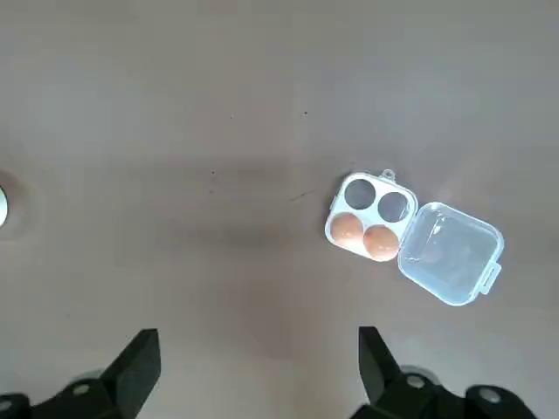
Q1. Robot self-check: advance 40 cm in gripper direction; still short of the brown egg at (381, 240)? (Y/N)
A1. N

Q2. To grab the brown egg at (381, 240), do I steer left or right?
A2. right

